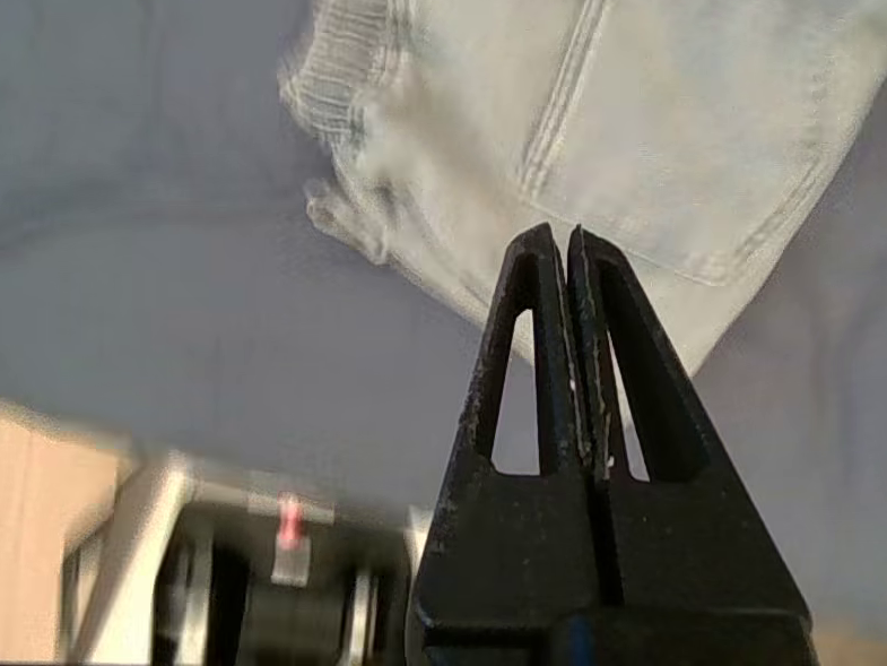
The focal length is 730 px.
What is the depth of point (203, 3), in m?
0.460
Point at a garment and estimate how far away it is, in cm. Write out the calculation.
Pixel: (607, 36)
Endpoints: (321, 0), (848, 146)
Span in pixels = √((848 - 321)² + (146 - 0)²) = 547 px
Actual span ≈ 28.5 cm
Depth = focal length × actual span / span in pixels = 730 × 28.5 / 547 = 38.0 cm
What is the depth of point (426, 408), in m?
0.459
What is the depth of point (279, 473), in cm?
48.4
